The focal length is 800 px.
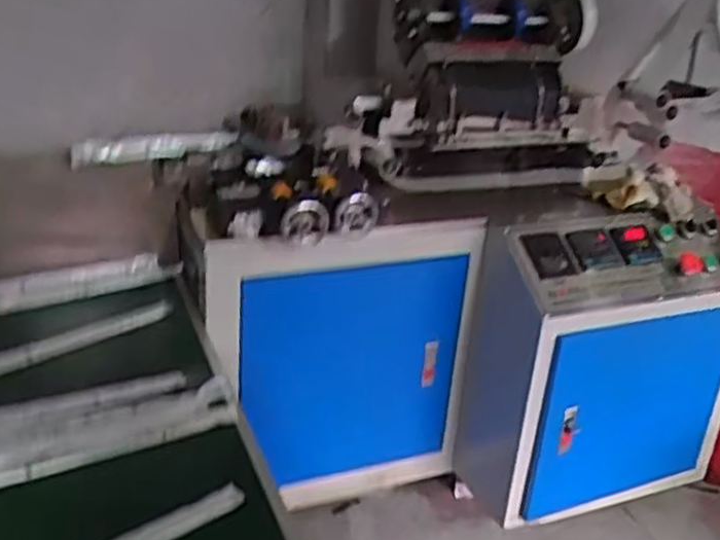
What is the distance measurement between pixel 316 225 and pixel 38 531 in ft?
1.545

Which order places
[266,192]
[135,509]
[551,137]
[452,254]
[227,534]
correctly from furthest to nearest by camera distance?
[551,137]
[452,254]
[266,192]
[135,509]
[227,534]

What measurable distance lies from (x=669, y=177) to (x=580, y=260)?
293mm

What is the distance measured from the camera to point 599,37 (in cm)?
137.7

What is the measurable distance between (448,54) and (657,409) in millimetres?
660

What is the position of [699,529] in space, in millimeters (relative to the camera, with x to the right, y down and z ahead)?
(626, 477, 1445)

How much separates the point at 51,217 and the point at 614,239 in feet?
2.729

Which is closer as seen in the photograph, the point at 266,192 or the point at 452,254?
the point at 266,192

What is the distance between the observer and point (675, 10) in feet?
4.769

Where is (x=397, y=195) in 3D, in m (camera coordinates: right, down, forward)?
(0.060, -0.117, 1.254)

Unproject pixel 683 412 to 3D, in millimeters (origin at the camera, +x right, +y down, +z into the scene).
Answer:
(537, 237, 1299)

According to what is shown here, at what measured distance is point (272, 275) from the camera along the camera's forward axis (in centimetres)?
110.3

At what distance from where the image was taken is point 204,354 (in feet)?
3.679

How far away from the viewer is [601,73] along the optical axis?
55.57 inches

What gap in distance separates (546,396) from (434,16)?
60.4cm

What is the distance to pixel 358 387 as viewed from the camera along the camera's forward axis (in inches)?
49.88

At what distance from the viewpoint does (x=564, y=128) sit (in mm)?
1367

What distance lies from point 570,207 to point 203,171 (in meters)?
0.582

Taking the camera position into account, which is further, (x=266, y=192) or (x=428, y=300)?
(x=428, y=300)

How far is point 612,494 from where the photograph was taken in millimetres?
1321

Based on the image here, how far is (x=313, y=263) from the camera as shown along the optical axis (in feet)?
3.602

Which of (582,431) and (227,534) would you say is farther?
(582,431)

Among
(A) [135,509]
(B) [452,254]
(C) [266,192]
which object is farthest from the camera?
(B) [452,254]
